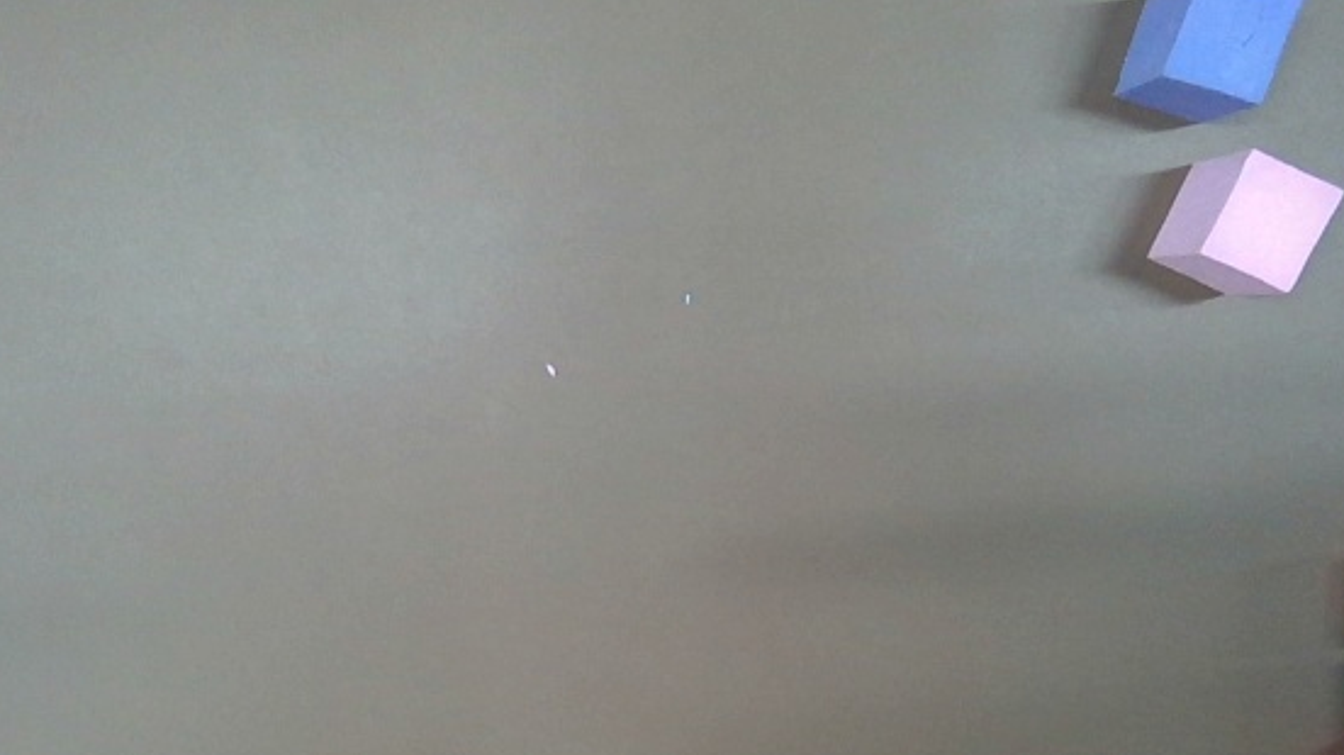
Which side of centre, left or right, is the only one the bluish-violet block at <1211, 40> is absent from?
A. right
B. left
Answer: B
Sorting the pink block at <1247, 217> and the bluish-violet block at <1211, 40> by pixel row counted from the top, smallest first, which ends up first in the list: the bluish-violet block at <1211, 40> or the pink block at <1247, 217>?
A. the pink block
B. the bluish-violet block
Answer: B
